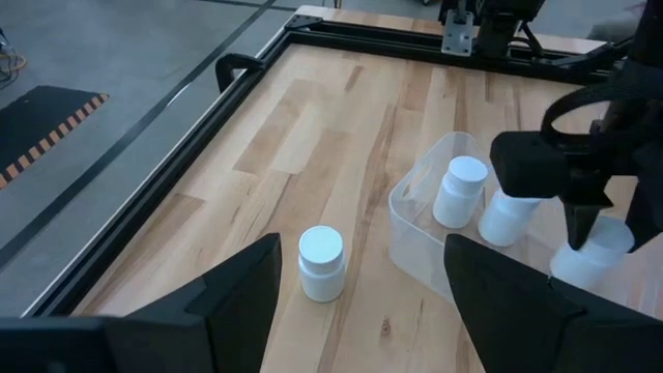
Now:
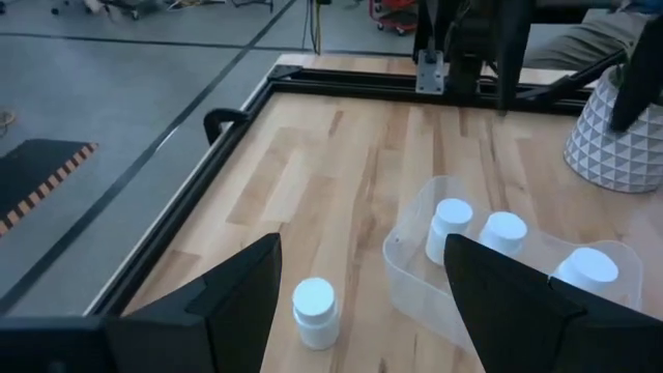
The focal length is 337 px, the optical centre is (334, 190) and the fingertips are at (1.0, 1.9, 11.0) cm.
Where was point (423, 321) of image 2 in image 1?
[430, 285]
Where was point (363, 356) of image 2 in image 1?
[366, 313]
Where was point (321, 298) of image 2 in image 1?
[329, 247]
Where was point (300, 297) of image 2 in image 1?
[307, 245]
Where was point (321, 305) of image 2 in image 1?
[329, 254]
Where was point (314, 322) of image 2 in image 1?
[320, 272]
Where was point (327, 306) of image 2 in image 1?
[335, 255]
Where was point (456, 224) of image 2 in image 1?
[469, 182]
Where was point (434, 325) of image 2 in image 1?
[441, 289]
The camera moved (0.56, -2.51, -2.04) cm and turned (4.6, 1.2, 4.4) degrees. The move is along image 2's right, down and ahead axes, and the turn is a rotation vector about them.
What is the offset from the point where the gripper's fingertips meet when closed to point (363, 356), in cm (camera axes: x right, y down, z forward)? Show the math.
Same point in image 1: (366, 313)
Lens distortion: small, but the point shifts too little to triangulate reliably
Estimated depth ≈ 32.8 cm
Right of the camera = (x - centre x) × depth / focal length = (363 - 334) × 32.8 / 337 = 2.8 cm
Down from the camera = (y - centre y) × depth / focal length = (356 - 190) × 32.8 / 337 = 16.2 cm
Offset = (right, down, depth) - fingertips = (2.8, 16.2, 32.8) - (1.0, 1.9, 11.0) = (1.8, 14.3, 21.8) cm
Between the fingers? no
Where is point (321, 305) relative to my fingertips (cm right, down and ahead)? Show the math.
Same point in image 1: (329, 254)
Lens distortion: small
Corrected for the turn = (329, 254) rotated by (-4.6, -1.2, -4.4) degrees = (328, 283)
Disparity in y = 283 - 305 = -22 px
Pixels from centre = 283 - 190 = 93 px
Depth = (focal length × move down - pixels from centre × move ahead) / disparity = (337 × (-2.51) - 93 × (-2.04)) / (-22) = (-845.87 - (-189.72)) / (-22) = -656.15 / (-22) = 29.8 cm
Right of the camera = (x - centre x) × depth / focal length = (321 - 334) × 29.8 / 337 = -1.1 cm
Down from the camera = (y - centre y) × depth / focal length = (305 - 190) × 29.8 / 337 = 10.2 cm
Offset = (right, down, depth) - fingertips = (-1.1, 10.2, 29.8) - (1.0, 1.9, 11.0) = (-2.1, 8.3, 18.8) cm
Between the fingers? no
